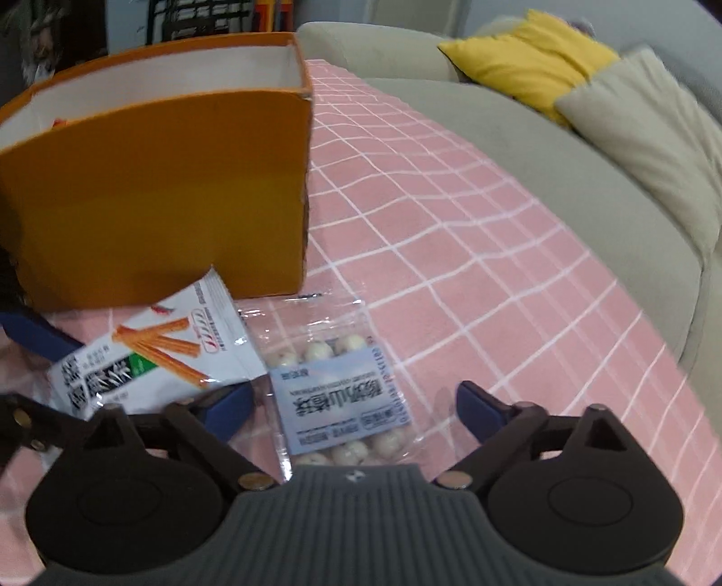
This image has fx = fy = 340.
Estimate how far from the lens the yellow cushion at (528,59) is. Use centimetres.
Roughly 56.1 cm.
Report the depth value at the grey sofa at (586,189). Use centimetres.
About 35.8 cm from the camera.
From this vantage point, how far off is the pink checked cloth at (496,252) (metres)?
Approximately 0.240 m.
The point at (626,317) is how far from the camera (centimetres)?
Looks like 22.0 cm.
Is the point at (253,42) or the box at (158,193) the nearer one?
It's the box at (158,193).
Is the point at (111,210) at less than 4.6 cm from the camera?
no
